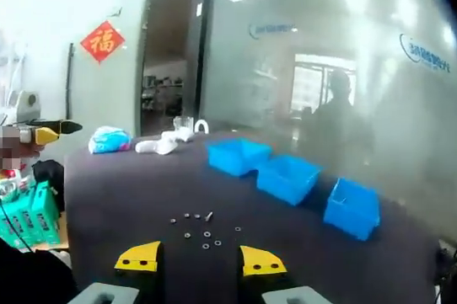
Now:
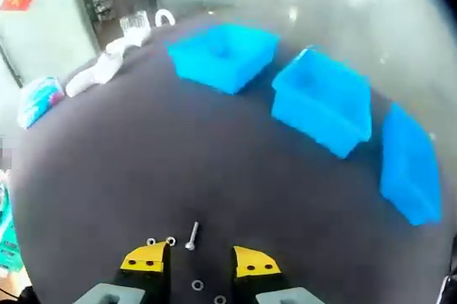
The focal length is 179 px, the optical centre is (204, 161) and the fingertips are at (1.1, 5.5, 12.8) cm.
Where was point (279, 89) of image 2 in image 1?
[260, 170]
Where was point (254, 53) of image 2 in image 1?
[255, 156]
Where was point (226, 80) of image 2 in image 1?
[236, 168]
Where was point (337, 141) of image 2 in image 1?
[292, 195]
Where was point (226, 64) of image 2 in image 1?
[237, 158]
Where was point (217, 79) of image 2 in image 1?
[231, 167]
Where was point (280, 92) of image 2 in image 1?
[260, 171]
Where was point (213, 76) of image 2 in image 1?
[229, 165]
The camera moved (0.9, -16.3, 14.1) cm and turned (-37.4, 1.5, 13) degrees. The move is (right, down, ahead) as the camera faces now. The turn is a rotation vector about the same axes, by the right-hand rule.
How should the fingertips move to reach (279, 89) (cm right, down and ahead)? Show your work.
In image 1: (260, 170)
Lens distortion: too large to triangulate
Depth by eye ~ 16.8 cm
Right of the camera ~ 8.0 cm
Down from the camera ~ -7.7 cm
Offset = (right, down, depth) - fingertips = (8.0, -7.7, 16.8) - (1.1, 5.5, 12.8) = (6.9, -13.2, 4.0) cm
If I closed now, would that point be between the fingertips? no
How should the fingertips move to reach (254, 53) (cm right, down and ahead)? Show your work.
In image 1: (255, 156)
Lens distortion: too large to triangulate
Depth by eye ~ 21.0 cm
Right of the camera ~ 7.0 cm
Down from the camera ~ -15.2 cm
Offset = (right, down, depth) - fingertips = (7.0, -15.2, 21.0) - (1.1, 5.5, 12.8) = (5.9, -20.7, 8.2) cm
If I closed now, would that point be between the fingertips? no
